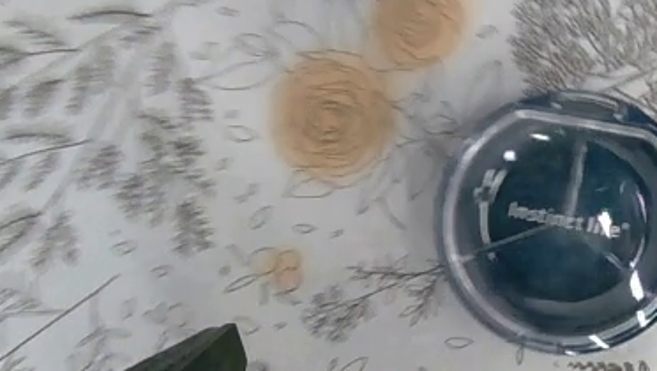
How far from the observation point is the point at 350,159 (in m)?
0.25

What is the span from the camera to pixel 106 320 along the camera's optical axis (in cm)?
27.3

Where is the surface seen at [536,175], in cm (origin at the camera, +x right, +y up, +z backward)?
(6.0, 0.3, -21.4)

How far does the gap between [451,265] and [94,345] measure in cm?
12.9

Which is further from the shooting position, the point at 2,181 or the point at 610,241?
the point at 2,181

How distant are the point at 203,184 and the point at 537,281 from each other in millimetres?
114

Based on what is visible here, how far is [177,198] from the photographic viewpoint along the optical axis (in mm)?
265

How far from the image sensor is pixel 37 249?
0.923 ft

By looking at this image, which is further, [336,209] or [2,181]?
[2,181]

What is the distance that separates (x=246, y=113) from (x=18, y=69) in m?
0.08

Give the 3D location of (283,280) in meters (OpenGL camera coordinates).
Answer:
(-0.014, -0.031, -0.253)

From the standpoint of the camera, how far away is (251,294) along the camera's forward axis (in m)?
0.26

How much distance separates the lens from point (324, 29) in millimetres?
248

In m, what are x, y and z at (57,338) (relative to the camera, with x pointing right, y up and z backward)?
(-0.092, -0.053, -0.279)

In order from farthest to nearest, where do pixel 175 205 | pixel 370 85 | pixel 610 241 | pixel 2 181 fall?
pixel 2 181
pixel 175 205
pixel 370 85
pixel 610 241

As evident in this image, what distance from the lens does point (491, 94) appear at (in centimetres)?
23.1

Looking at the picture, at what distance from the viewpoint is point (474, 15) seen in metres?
0.23

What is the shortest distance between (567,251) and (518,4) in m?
0.08

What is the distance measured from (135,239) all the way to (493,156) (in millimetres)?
125

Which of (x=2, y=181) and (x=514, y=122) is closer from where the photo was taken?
(x=514, y=122)

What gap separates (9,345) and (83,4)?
12.0 centimetres

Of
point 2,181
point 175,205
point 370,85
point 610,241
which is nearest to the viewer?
point 610,241

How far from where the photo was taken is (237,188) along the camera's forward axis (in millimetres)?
258
